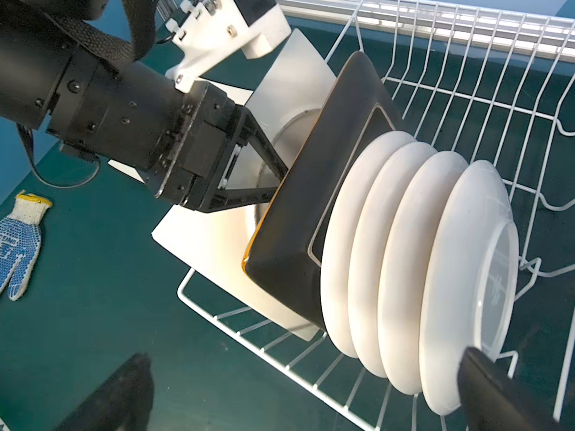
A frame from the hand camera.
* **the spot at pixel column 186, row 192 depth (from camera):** 7.6 inches.
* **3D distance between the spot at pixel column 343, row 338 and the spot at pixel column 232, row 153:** 6.3 inches.
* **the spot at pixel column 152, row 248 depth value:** 19.5 inches.
